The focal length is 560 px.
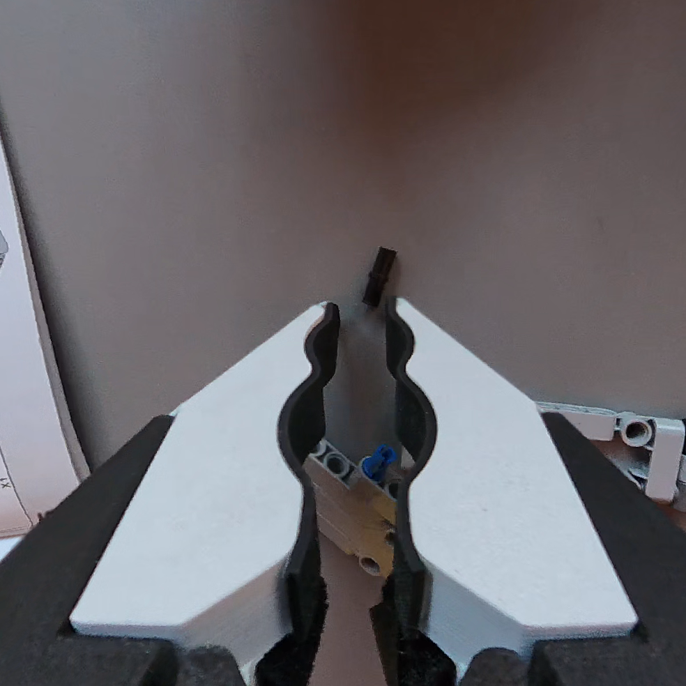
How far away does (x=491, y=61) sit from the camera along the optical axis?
14.2cm

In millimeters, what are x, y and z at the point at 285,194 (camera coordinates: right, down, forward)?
(-15, -40, 155)

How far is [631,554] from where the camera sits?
6.9 centimetres

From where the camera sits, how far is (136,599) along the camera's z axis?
0.220 ft

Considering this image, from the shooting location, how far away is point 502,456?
0.085m

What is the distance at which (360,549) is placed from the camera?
5.89 inches

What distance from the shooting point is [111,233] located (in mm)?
165

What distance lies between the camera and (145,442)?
0.299 ft

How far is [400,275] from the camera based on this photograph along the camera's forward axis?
0.154 metres

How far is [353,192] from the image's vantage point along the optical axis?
153 mm
